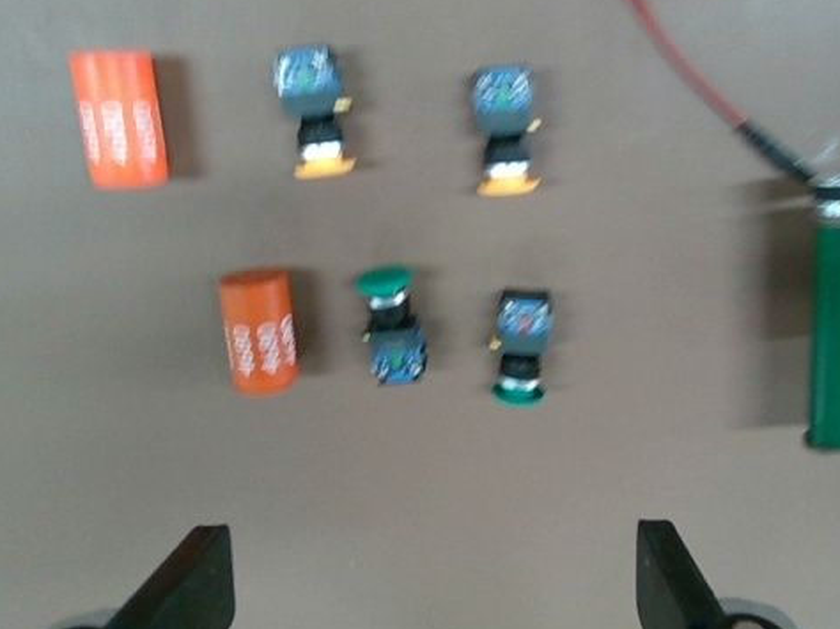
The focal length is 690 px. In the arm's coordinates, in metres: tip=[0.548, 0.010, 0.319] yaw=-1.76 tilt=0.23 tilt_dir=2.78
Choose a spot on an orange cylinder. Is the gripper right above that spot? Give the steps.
Orange cylinder: at (116, 89)
Spot straight below the gripper: (485, 222)
Offset right in the picture ≈ -0.221 m
Offset up in the picture ≈ 0.096 m
Picture right, in the arm's axes = (cos(yaw), sin(yaw)) = (cos(-1.76), sin(-1.76)) = (-0.188, -0.982)
Picture up, in the arm's axes = (-sin(yaw), cos(yaw)) = (0.982, -0.188)
Move = offset right × picture right + offset up × picture up = -0.221 × (-0.188, -0.982) + 0.096 × (0.982, -0.188) = (0.136, 0.199) m
Goal = tip + move = (0.548, 0.010) + (0.136, 0.199) = (0.684, 0.209) m
Distance to move = √(0.136² + 0.199²) = 0.241 m
Lined up (within 0.02 m)? 0.241 ≥ 0.02, so no
